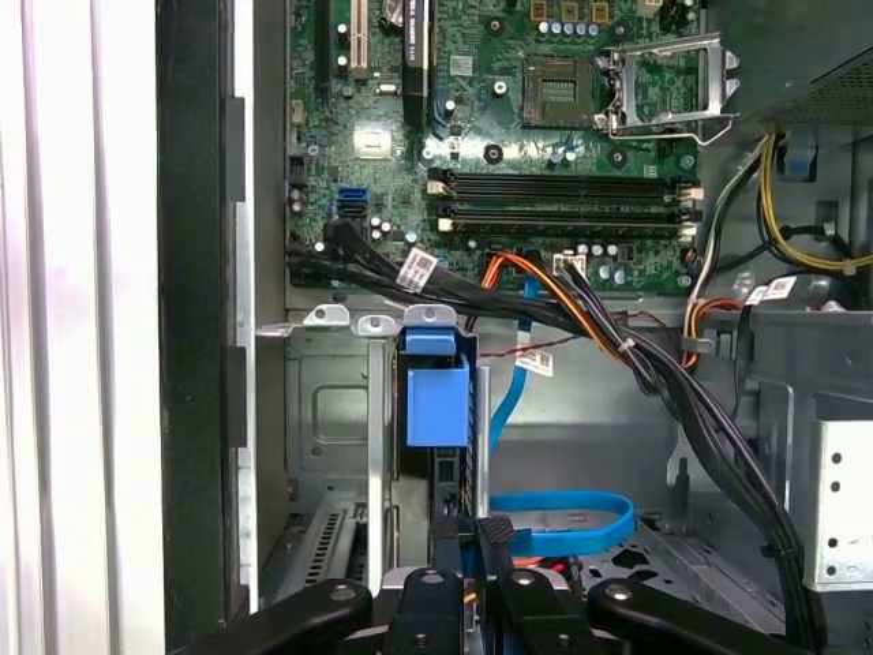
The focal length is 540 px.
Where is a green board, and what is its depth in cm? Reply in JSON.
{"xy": [352, 139], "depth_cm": 31.6}
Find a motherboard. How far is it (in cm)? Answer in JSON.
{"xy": [446, 119], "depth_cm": 31.8}
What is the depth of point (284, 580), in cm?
24.4
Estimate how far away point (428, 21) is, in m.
0.25
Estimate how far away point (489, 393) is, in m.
0.20
